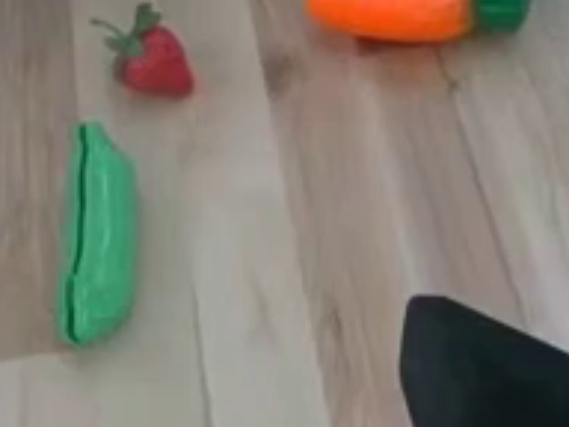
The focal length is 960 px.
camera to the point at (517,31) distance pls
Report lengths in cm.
I'd say 44.6 centimeters.
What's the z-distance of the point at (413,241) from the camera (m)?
That's 0.405 meters.
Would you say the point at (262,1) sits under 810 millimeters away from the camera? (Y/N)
Y
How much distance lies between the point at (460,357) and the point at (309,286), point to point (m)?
It comes to 0.302 meters.
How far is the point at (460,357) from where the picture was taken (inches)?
Estimated at 3.8 inches.
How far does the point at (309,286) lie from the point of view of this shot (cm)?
I'd estimate 39.9 centimeters.
